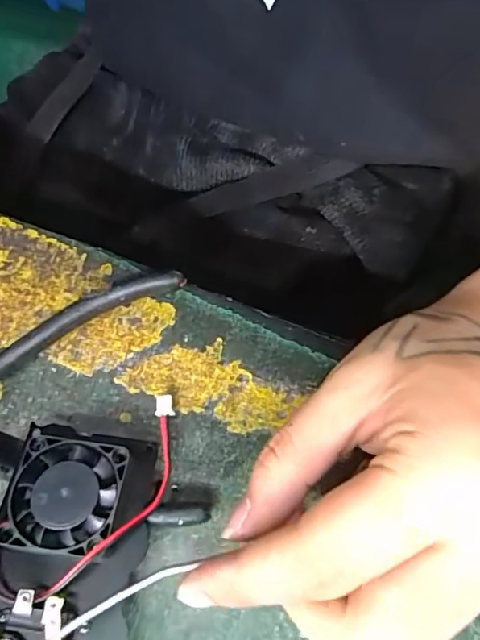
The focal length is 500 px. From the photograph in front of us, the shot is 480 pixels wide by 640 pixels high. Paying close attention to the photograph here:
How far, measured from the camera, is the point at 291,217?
12.72 inches

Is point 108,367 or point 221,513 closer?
point 221,513

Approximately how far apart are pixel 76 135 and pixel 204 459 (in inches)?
11.78

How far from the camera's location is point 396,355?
155 millimetres

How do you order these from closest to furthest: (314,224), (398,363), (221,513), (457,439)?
(457,439)
(398,363)
(221,513)
(314,224)

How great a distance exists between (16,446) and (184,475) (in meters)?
0.07

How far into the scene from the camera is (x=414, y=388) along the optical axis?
0.457 ft

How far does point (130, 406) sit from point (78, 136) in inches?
10.52

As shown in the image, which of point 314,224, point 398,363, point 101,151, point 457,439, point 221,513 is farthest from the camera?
point 101,151

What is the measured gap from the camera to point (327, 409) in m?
0.16

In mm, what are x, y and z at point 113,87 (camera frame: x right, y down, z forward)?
(-94, -174, 382)

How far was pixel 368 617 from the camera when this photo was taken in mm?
126

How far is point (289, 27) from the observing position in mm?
260

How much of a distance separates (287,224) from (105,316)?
14.2 centimetres

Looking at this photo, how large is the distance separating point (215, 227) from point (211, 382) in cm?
14.4

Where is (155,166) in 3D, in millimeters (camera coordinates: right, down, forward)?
(-61, -110, 364)

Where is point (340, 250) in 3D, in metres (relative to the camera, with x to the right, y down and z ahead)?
(0.067, -0.046, 0.338)

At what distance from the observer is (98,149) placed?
0.39m

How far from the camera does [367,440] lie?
15.6cm

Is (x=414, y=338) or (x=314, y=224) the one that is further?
(x=314, y=224)

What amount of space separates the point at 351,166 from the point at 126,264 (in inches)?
6.74

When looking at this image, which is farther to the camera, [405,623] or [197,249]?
[197,249]

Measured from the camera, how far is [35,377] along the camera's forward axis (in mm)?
225
